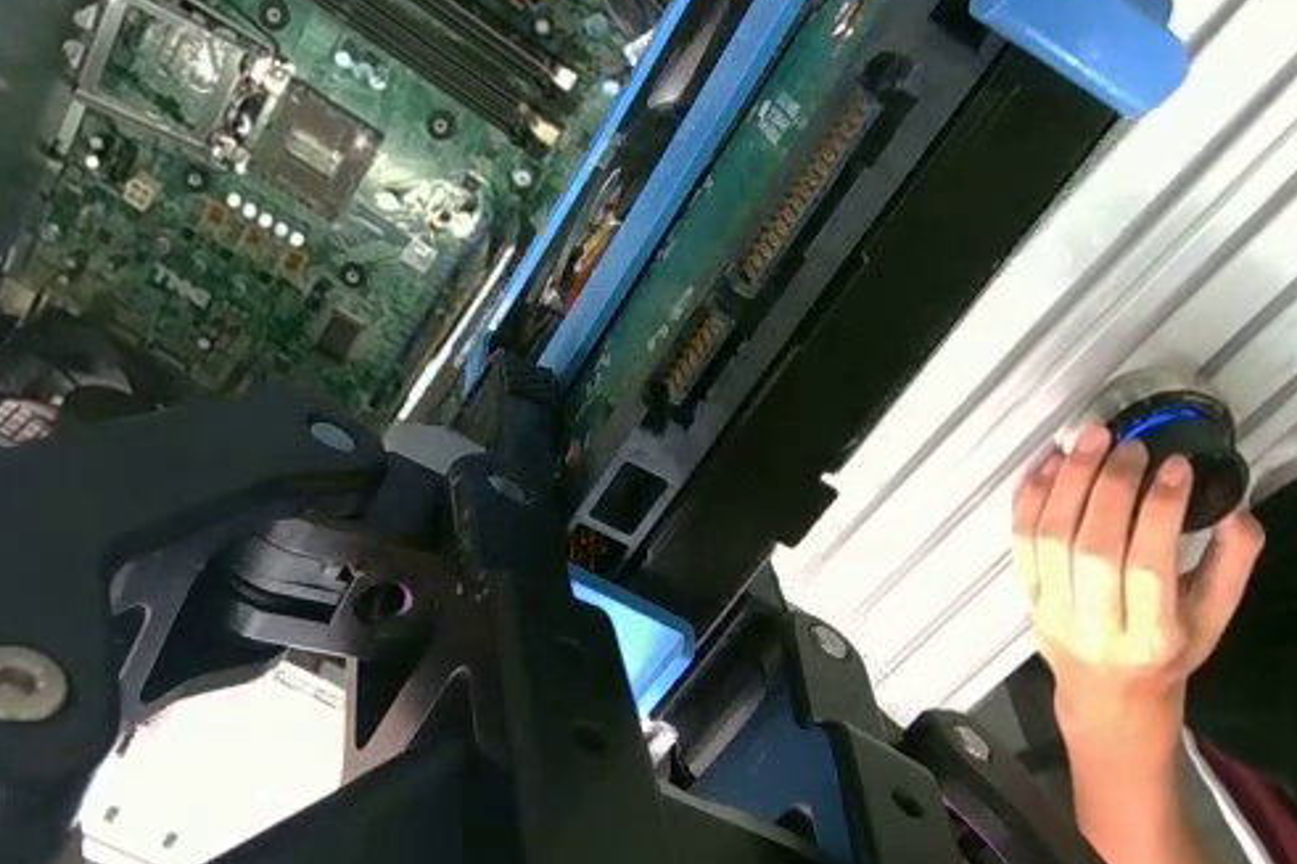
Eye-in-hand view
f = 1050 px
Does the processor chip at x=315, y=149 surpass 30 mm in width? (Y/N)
Y.
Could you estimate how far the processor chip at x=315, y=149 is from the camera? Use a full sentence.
Looking through the camera, the processor chip at x=315, y=149 is about 42.3 cm away.
